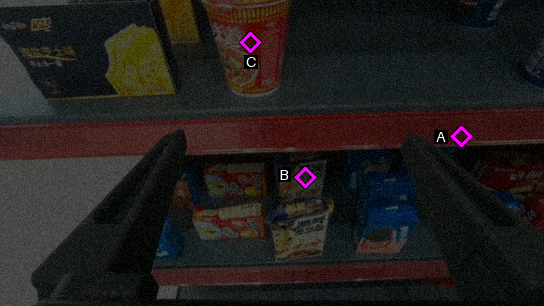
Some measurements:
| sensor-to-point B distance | 0.615 meters |
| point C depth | 0.273 meters |
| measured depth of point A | 0.315 meters |
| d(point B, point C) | 0.388 meters |
